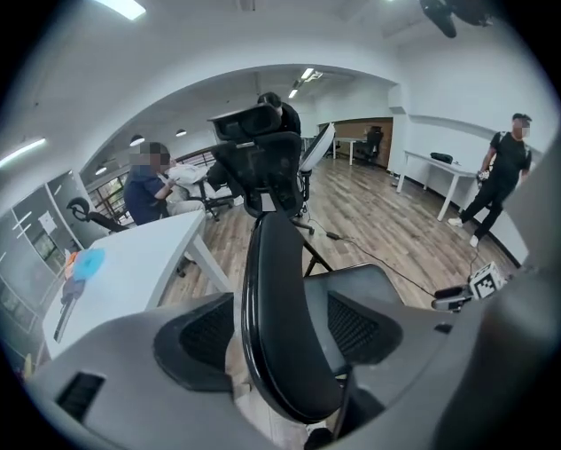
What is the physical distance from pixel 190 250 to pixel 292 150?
66.7 cm

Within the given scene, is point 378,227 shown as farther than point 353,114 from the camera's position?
No

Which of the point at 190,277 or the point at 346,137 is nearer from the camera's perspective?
the point at 190,277

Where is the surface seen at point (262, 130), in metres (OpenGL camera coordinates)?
(-0.086, 0.451, -0.567)

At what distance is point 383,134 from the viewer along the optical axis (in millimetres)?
2730

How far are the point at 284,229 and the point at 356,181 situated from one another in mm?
2921

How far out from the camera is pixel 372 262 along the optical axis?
1017 mm

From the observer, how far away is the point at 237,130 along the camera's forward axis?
0.51m

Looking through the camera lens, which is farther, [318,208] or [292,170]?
[318,208]

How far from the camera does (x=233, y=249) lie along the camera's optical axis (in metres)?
1.39

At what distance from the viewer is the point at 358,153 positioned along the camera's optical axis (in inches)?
142.09

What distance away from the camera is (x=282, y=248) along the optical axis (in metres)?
0.27

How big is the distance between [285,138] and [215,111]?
592.9 centimetres

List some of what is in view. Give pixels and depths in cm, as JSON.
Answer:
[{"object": "backrest", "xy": [278, 301], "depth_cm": 16.7}]

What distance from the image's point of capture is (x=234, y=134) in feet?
1.77

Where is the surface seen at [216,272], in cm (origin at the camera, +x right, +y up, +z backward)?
(-28.3, -21.1, -54.4)

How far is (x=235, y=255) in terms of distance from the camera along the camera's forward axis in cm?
131.8

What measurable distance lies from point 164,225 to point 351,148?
4690 mm
